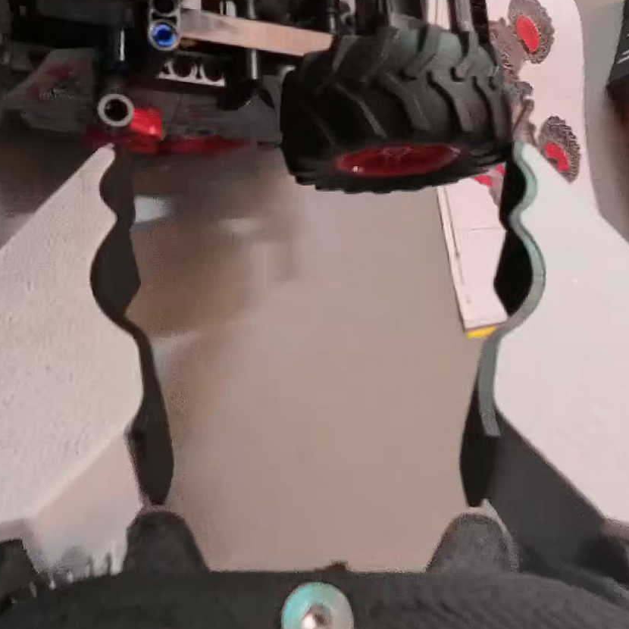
depth separation the little grey-and-red stub located at (129,111) to the grey table located at (298,336): 3.8 inches
more distant of the spot at (537,72) / the spot at (314,79): The spot at (537,72)
camera-to-spot at (536,208) distance: 4.1 inches
the spot at (625,547) camera range: 2.6 inches
